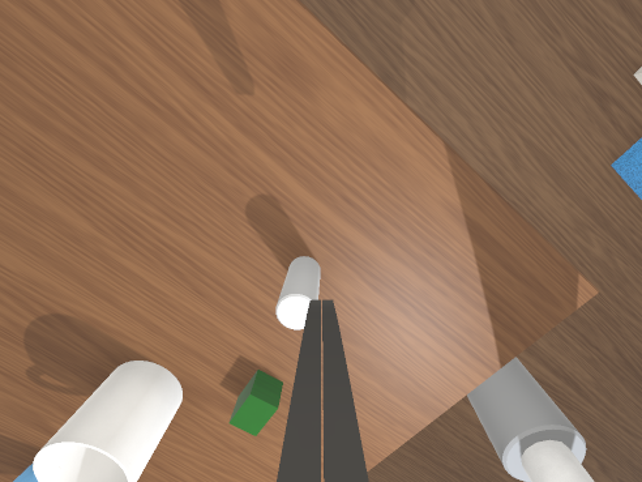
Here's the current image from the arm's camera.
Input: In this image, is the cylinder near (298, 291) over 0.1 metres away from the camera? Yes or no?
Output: yes
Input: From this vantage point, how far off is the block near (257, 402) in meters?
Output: 0.304
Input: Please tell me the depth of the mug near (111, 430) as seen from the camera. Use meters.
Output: 0.262
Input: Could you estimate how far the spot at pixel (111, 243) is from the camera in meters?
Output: 0.291
